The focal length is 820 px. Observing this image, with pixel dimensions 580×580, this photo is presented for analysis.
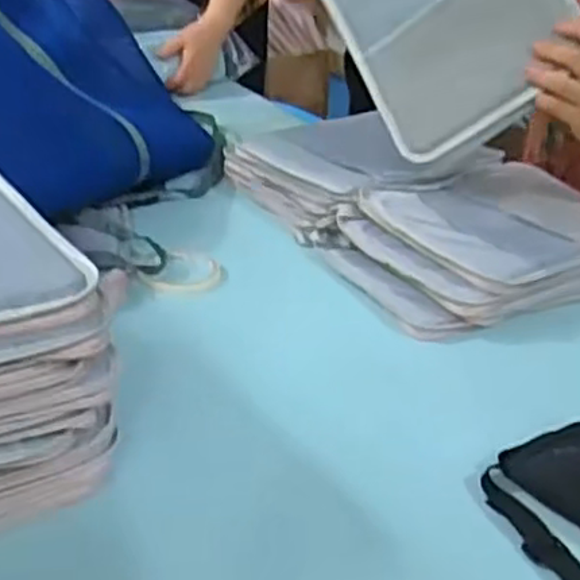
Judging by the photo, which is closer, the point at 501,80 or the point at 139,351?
the point at 139,351

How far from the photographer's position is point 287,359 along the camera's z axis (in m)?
0.75

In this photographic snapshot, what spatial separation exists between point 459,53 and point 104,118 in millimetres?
387

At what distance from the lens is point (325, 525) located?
0.58 metres

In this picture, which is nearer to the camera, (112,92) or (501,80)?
(501,80)

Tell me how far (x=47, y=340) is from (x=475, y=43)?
2.031 feet

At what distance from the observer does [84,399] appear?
50.0 cm

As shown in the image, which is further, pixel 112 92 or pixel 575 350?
pixel 112 92

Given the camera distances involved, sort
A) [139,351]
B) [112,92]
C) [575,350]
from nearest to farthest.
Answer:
[139,351] < [575,350] < [112,92]

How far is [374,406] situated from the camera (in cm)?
69.5

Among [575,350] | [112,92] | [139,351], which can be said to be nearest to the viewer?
[139,351]

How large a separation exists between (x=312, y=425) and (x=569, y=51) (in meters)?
0.47

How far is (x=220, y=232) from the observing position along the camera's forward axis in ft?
3.13

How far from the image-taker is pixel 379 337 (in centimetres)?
78.9

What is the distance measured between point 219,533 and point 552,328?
43.9cm

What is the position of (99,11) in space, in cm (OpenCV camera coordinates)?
(-24.3, -34.7, 108.2)

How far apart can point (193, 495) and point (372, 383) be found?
207mm

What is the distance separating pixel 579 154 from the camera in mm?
1153

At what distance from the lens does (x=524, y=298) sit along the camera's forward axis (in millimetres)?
844

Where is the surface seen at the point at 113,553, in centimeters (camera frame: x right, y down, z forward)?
(-12.2, 18.3, 54.6)

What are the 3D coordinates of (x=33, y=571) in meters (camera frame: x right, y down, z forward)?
(-0.170, 0.185, 0.516)

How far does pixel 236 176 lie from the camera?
1055mm

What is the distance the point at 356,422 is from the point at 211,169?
48.5cm
